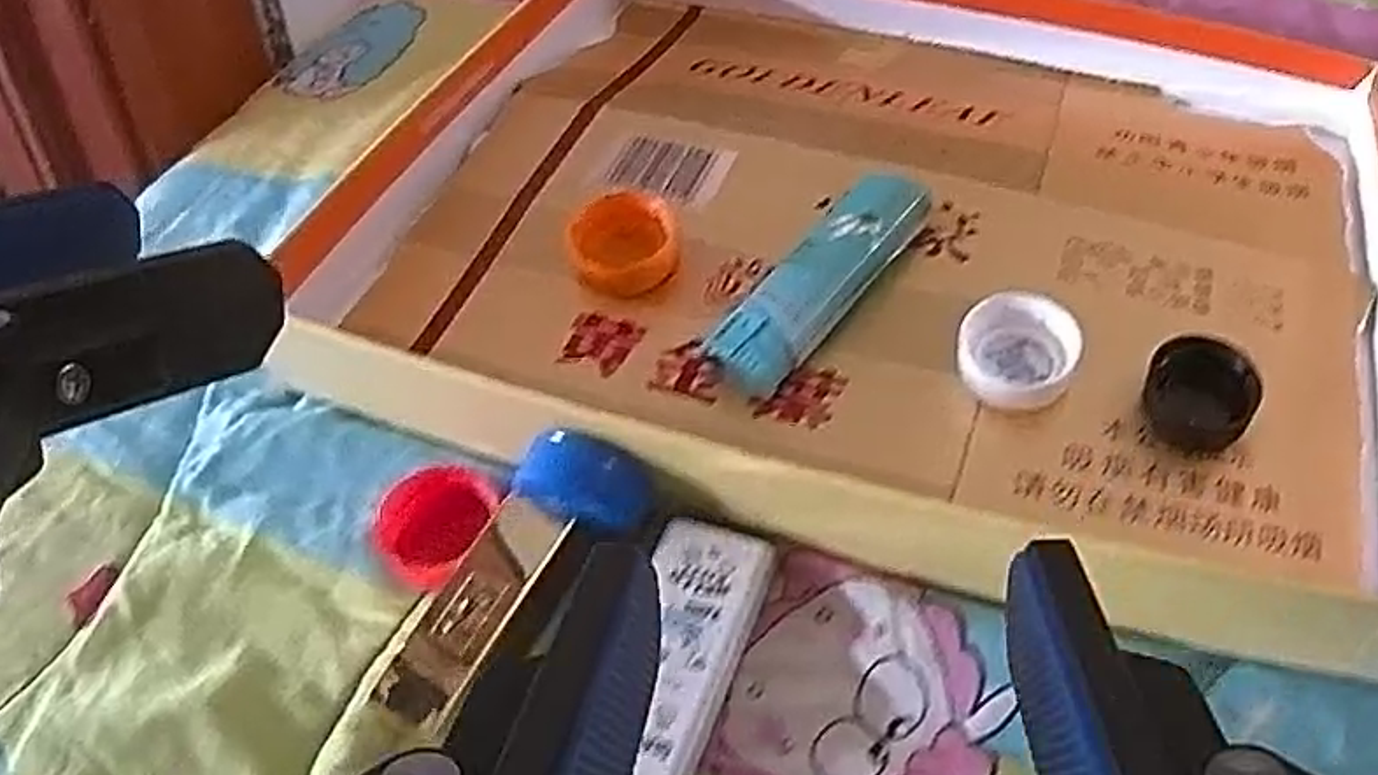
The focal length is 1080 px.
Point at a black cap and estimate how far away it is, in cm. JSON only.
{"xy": [1198, 384], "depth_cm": 26.3}
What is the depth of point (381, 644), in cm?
21.8
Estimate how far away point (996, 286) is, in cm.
29.7
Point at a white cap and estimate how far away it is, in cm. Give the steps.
Pixel: (1022, 344)
Endpoints: (958, 351), (1082, 351)
Span in the image = 1082 - 958 = 124 px
Actual span ≈ 3.2 cm
Distance from the camera = focal length * actual span / span in the image = 1080 * 3.2 / 124 = 27.9 cm
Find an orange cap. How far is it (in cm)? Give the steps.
Pixel: (623, 242)
Endpoints: (567, 244), (679, 244)
Span in the image = 679 - 567 = 112 px
Actual span ≈ 3.2 cm
Distance from the camera = focal length * actual span / span in the image = 1080 * 3.2 / 112 = 30.9 cm
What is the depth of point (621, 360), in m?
0.279
